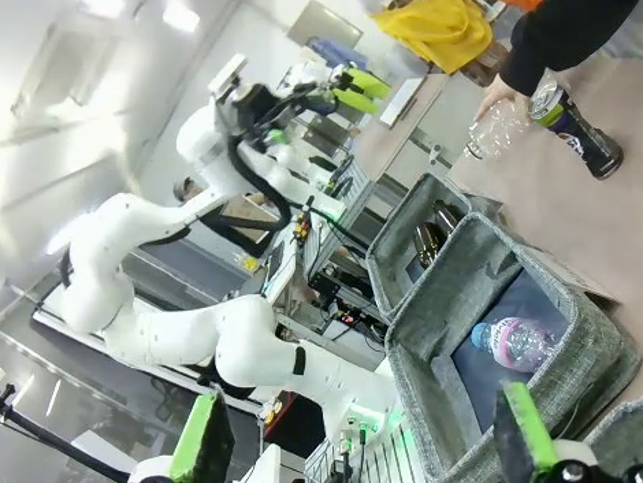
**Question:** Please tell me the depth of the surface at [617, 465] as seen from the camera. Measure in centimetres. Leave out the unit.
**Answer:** 30

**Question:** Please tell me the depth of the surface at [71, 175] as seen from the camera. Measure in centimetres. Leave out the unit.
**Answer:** 346

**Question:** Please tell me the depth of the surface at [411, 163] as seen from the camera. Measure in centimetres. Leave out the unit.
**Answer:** 270

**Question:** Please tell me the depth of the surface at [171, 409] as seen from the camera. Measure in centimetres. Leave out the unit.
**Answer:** 360

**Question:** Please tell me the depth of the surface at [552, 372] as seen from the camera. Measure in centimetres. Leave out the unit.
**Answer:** 37

